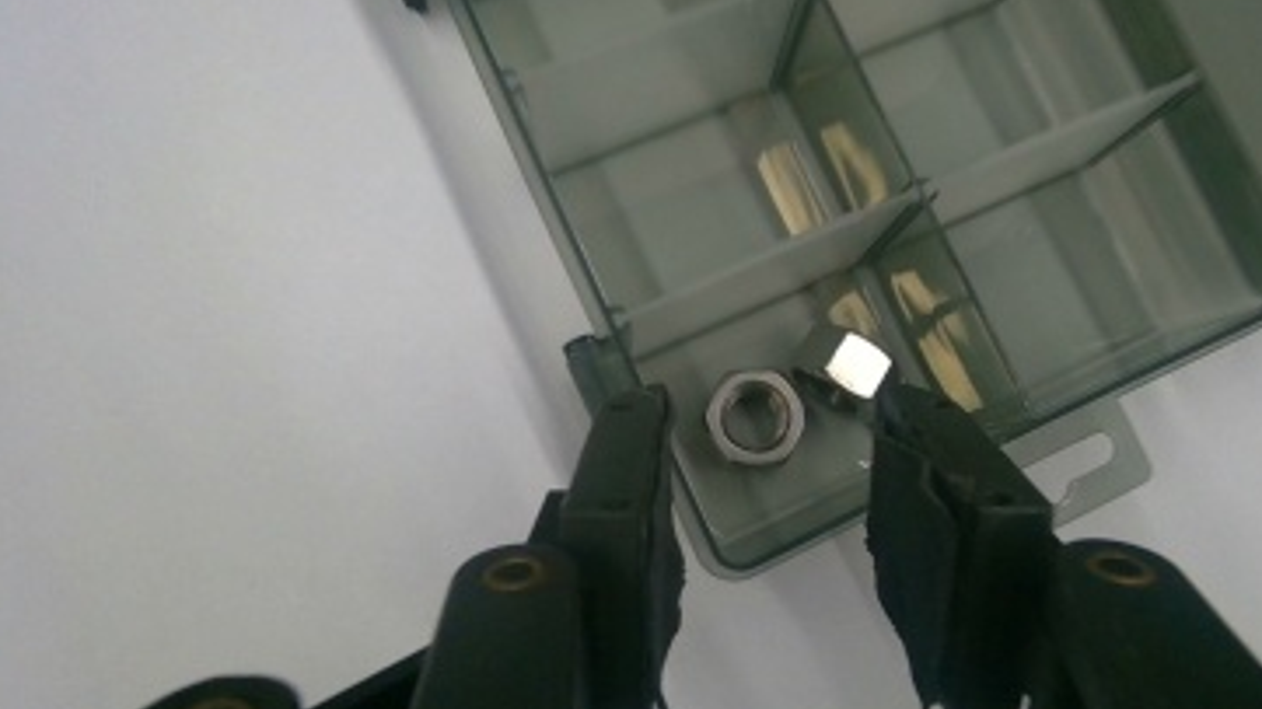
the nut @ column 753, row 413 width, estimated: 0.021 metres.
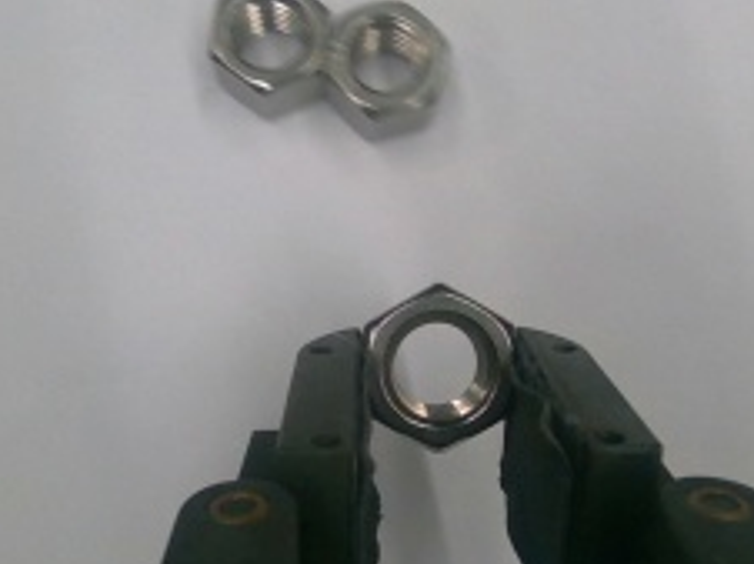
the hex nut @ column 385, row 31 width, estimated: 0.022 metres.
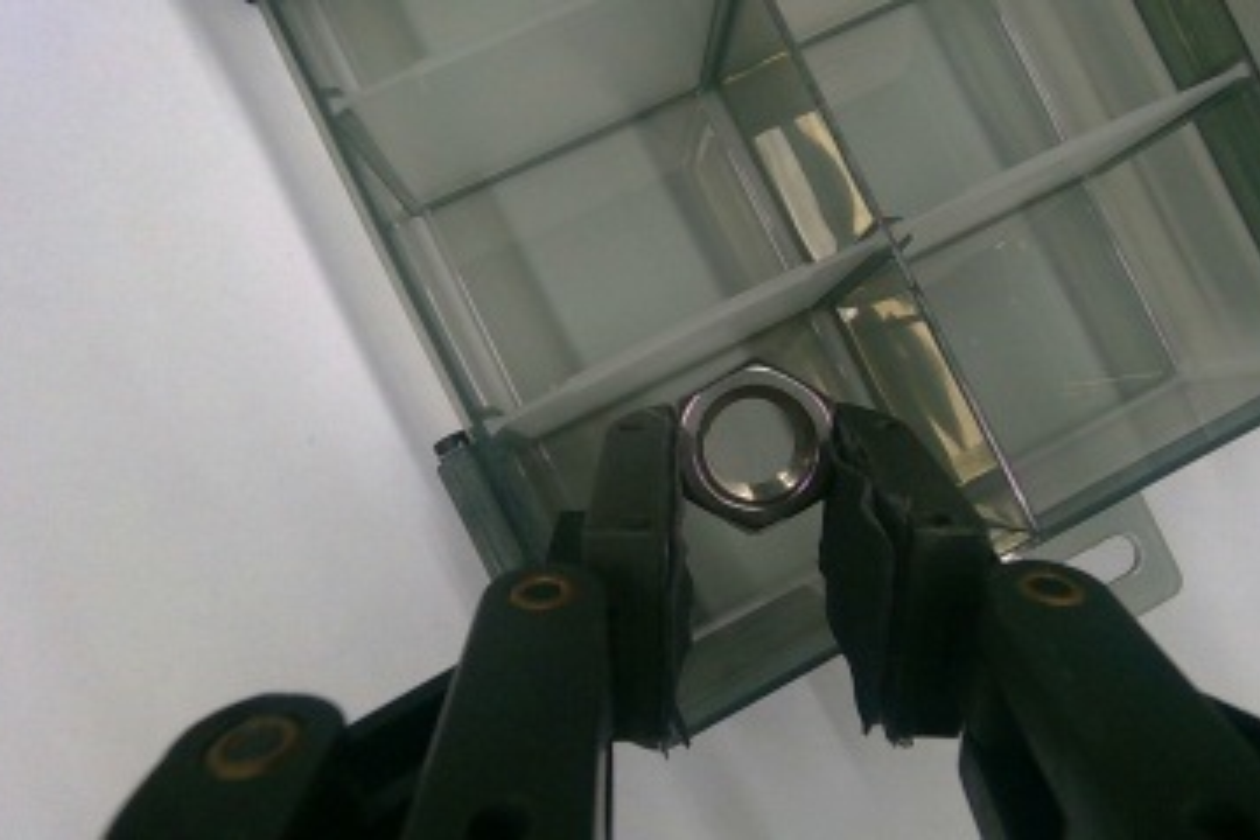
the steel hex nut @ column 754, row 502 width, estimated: 0.018 metres.
